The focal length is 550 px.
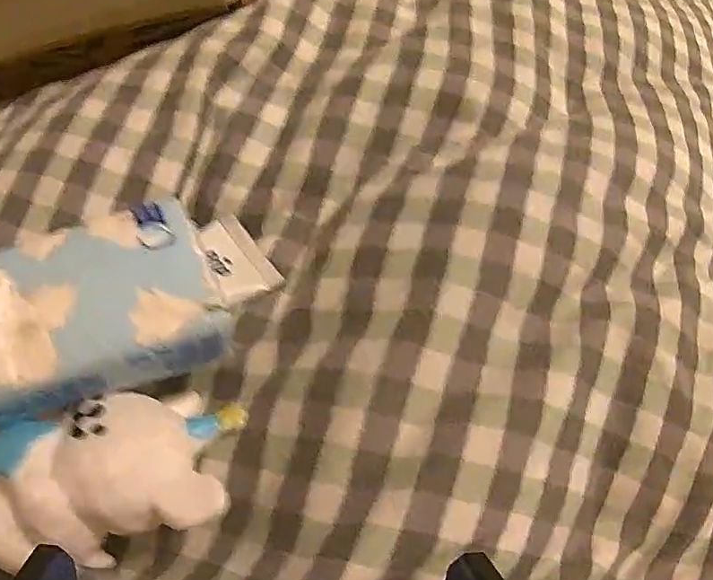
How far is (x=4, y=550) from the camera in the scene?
0.369 ft

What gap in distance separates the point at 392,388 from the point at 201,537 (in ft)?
0.23

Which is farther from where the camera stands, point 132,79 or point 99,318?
point 132,79

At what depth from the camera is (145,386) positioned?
0.15m

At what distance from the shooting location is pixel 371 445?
0.15 meters

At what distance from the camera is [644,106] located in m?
0.22

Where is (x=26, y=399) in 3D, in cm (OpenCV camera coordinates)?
(-8.6, 2.6, 12.4)

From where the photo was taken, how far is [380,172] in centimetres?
19.8

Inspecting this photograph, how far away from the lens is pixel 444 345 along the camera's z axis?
0.521ft

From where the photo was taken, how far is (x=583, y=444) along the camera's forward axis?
0.15 meters

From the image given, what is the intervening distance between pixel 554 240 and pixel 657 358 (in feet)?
0.17

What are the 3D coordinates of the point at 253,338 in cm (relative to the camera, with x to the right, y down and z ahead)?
(-3.3, 1.5, 17.6)

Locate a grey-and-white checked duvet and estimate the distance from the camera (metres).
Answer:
[532,233], 0.177 metres

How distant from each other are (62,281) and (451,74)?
0.548ft

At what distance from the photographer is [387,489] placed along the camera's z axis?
0.14m

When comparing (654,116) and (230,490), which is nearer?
(230,490)

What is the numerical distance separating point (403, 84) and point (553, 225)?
8.2 centimetres
